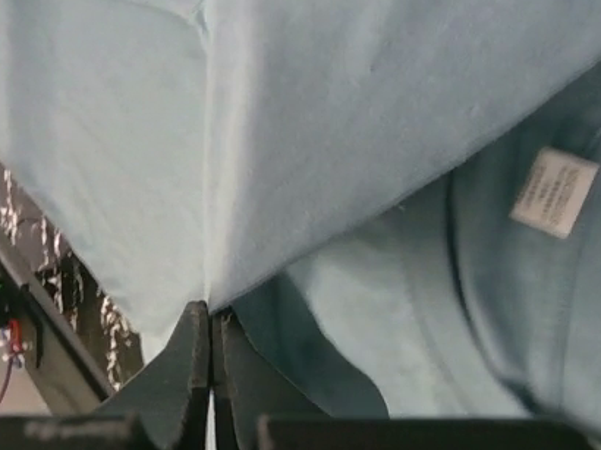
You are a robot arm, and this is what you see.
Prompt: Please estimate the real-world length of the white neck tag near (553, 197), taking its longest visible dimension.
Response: around 2.7 cm

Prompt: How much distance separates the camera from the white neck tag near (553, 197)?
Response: About 19.8 cm.

